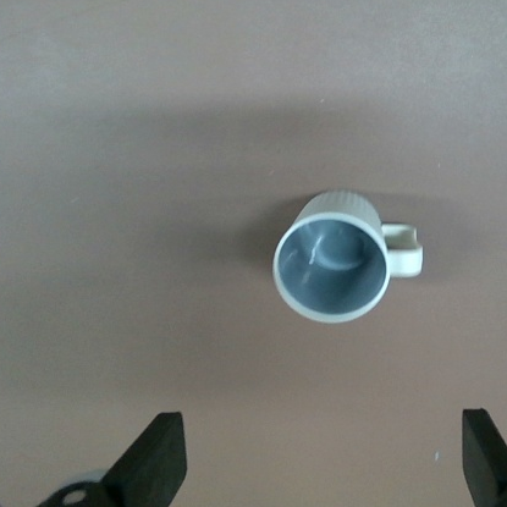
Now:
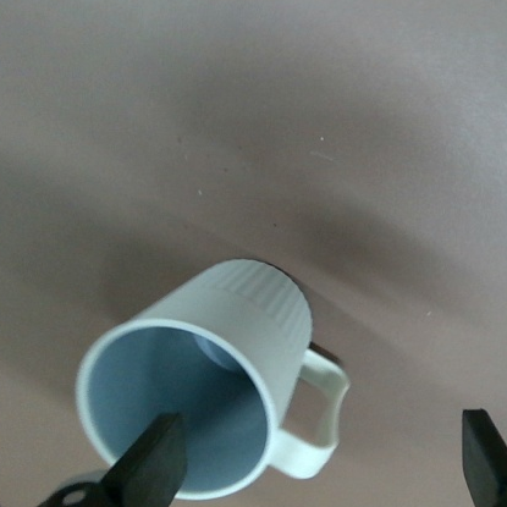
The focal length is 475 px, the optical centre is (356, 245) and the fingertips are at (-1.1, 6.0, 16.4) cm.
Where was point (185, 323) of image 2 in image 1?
[314, 215]
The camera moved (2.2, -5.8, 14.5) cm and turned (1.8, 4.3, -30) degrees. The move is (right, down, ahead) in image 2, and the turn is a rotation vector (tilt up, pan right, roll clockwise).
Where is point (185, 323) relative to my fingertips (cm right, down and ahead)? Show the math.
Same point in image 1: (314, 215)
Lens distortion: small
Corrected for the turn = (314, 215) rotated by (-1.8, -4.3, 30) degrees = (297, 203)
Shift in y = 203 - 323 = -120 px
Pixels from centre = 203 - 245 = -42 px
Depth = (focal length * move down - pixels from centre * move ahead) / shift = (475 * (-5.8) - (-42) * 14.5) / (-120) = (-2755 - (-609)) / (-120) = -2146 / (-120) = 17.9 cm
Right of the camera = (x - centre x) * depth / focal length = (185 - 356) * 17.9 / 475 = -6.4 cm
Down from the camera = (y - centre y) * depth / focal length = (323 - 245) * 17.9 / 475 = 2.9 cm
Offset = (right, down, depth) - fingertips = (-6.4, 2.9, 17.9) - (-1.1, 6.0, 16.4) = (-5.3, -3.1, 1.5) cm
Would closing now pinch that exact spot? no
